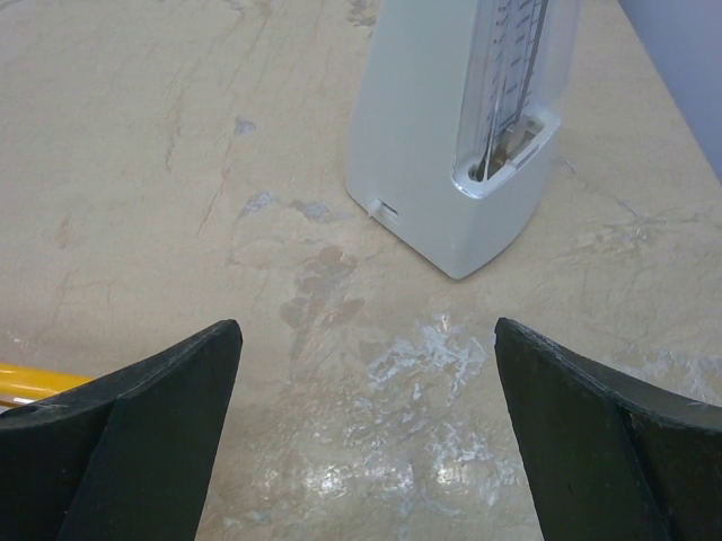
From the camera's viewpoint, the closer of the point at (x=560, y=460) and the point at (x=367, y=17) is the point at (x=560, y=460).
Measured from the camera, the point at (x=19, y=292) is 25.6 centimeters away.
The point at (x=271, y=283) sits 26.4 centimeters from the camera.
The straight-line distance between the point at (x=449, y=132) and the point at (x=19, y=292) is 25.7 centimeters.
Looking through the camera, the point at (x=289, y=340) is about 24.8 centimeters away.
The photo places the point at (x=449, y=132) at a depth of 20.0 centimeters.
